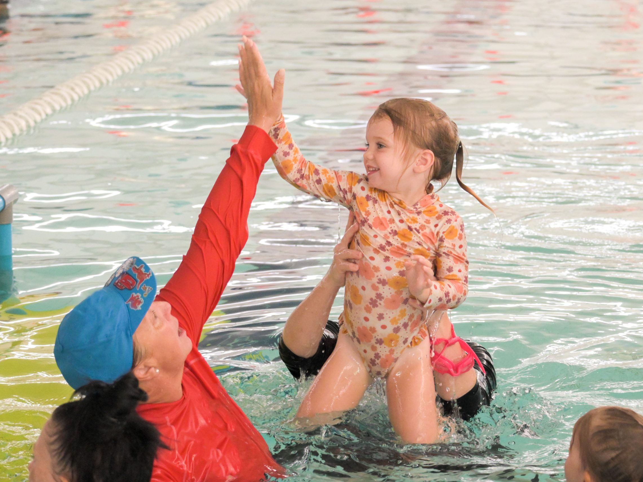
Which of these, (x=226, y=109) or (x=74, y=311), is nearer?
(x=74, y=311)

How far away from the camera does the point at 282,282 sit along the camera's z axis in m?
8.53

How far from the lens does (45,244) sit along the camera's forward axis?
9.50 meters

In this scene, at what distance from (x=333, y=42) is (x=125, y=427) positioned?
16.5 meters

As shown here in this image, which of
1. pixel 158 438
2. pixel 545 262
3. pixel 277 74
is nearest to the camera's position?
pixel 158 438

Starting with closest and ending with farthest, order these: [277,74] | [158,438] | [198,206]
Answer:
[158,438] → [277,74] → [198,206]

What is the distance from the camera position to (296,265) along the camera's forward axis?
897cm

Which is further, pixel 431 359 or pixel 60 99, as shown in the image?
pixel 60 99

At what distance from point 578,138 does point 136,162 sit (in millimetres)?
3580

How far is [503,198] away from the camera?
10898 mm

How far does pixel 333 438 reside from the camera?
5149mm

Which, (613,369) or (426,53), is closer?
(613,369)

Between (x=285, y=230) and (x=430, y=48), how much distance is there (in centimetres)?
938

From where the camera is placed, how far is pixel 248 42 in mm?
4491

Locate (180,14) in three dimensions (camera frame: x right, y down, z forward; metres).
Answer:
(-1.92, -3.09, 22.41)

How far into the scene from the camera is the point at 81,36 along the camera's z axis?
65.6 feet

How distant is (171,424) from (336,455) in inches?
46.2

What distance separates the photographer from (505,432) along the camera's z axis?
18.6ft

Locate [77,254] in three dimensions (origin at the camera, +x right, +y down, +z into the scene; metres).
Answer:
(-1.38, 0.07, 9.27)

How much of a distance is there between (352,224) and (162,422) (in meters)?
1.81

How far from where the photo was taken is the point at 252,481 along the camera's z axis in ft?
14.1

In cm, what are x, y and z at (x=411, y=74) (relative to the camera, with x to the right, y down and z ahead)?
(92, -170, 1676)

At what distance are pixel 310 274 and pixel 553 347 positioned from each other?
6.12 feet
